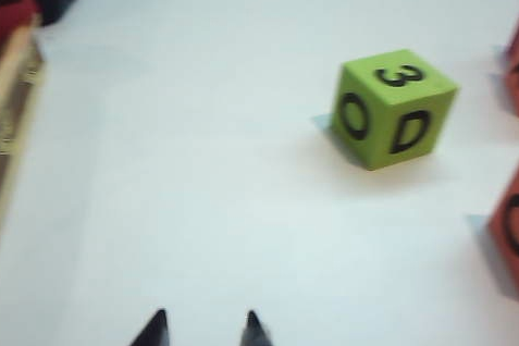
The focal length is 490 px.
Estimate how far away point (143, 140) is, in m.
0.310
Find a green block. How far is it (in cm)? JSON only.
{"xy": [393, 98], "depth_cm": 27.4}
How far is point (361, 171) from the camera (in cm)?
30.1
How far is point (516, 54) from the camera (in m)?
0.376
